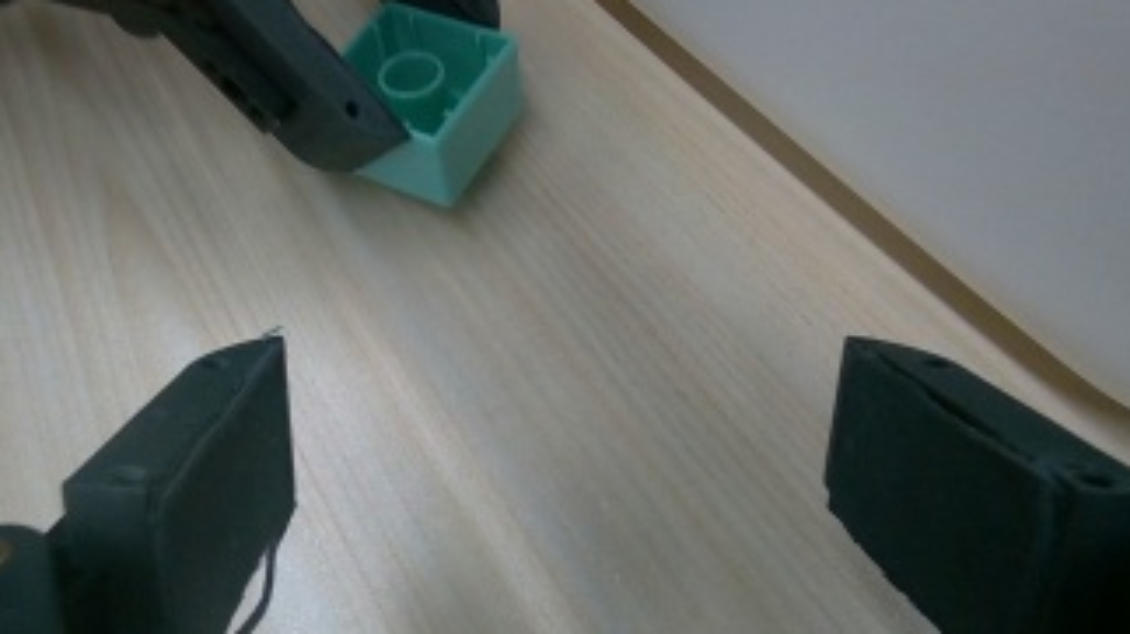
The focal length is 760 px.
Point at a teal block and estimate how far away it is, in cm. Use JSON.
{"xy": [439, 64], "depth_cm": 15.8}
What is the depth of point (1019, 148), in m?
0.112
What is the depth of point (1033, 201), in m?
0.114
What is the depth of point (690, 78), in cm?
18.0
